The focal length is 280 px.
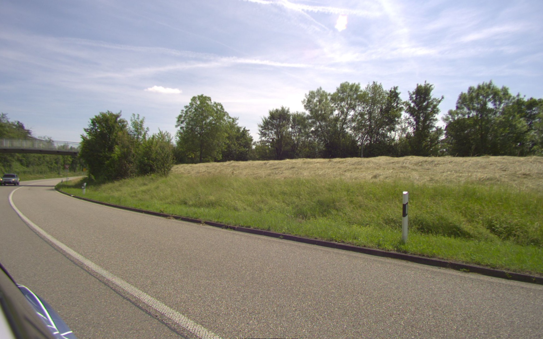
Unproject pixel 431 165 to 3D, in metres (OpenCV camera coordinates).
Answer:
(6.98, -0.10, 11.98)

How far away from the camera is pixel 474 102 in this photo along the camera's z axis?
103 feet

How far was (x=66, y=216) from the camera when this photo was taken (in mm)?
10640

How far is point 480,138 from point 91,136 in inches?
1782

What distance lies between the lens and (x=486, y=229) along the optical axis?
6.07 meters

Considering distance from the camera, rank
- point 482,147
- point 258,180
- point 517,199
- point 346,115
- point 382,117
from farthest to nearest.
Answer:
point 346,115
point 382,117
point 482,147
point 258,180
point 517,199

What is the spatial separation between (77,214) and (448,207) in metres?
13.0

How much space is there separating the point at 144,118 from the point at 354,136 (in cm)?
2495

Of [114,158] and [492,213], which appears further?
[114,158]

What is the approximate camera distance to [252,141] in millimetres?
57626

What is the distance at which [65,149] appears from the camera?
42897 millimetres

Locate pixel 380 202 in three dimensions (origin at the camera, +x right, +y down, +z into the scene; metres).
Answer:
(3.63, 1.05, 9.09)

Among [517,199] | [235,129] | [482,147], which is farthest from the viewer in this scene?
[235,129]

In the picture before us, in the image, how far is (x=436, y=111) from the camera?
33.4m

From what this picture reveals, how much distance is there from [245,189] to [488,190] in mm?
8755

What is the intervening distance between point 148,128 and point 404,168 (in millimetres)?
28556

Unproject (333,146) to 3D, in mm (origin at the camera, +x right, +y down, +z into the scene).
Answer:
(8939, -2881, 38378)

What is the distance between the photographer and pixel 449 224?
22.6ft

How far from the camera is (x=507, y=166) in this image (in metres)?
10.2

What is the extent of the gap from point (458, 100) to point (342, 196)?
101 ft

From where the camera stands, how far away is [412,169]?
39.0ft

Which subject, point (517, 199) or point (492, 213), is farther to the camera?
point (517, 199)

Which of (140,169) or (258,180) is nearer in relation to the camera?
(258,180)
